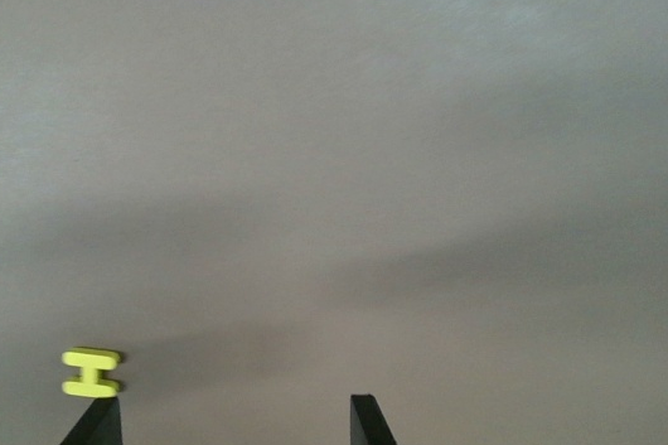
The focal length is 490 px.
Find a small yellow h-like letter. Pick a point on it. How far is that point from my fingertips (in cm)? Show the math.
Where the fingertips would meet: at (235, 410), depth ≈ 16.4 cm
Small yellow h-like letter: at (92, 362), depth ≈ 29.3 cm
Ahead = object depth - fingertip depth = 29.3 - 16.4 = 12.9 cm
Right of the fingertips ≈ -9.5 cm
Down from the fingertips ≈ 1.8 cm
Total distance = sqrt(ahead^2 + right^2 + down^2) = sqrt(12.9^2 + (-9.5)^2 + 1.8^2) = 16.1 cm
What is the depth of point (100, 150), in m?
0.272
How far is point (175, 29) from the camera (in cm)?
25.6
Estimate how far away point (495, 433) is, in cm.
30.4
